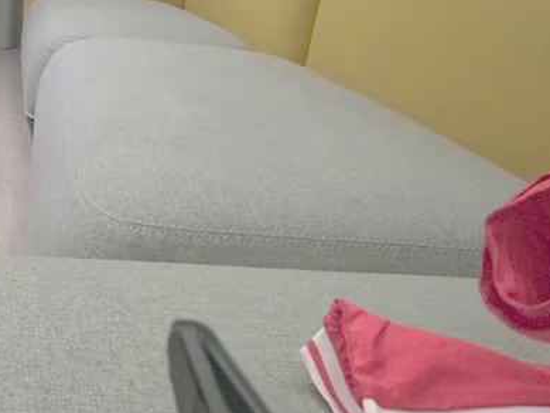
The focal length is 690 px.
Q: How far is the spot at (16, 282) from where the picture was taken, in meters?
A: Approximately 0.365 m.
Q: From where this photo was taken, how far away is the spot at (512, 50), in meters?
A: Approximately 1.097 m.
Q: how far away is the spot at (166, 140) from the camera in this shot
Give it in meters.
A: Approximately 0.768 m.
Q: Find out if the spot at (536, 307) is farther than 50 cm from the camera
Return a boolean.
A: False
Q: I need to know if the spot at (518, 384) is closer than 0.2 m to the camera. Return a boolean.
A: False
